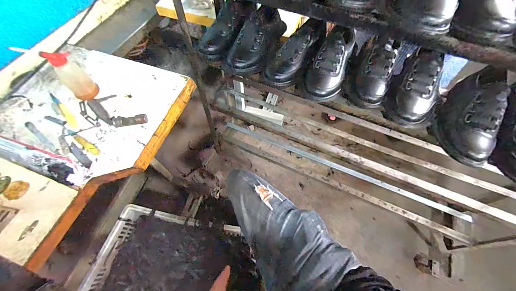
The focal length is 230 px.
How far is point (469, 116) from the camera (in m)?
0.492
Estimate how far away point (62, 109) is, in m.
0.568
